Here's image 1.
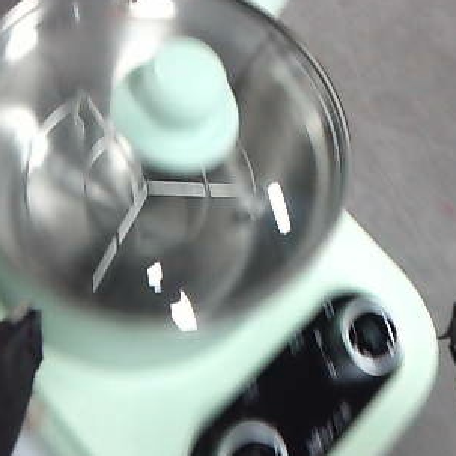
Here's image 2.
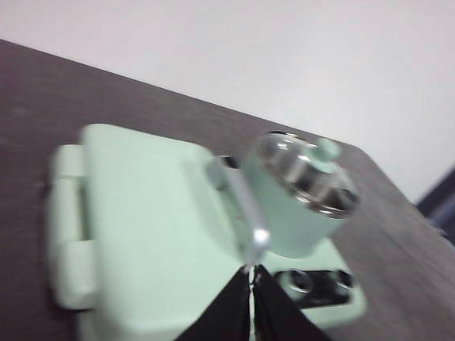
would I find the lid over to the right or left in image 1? Left.
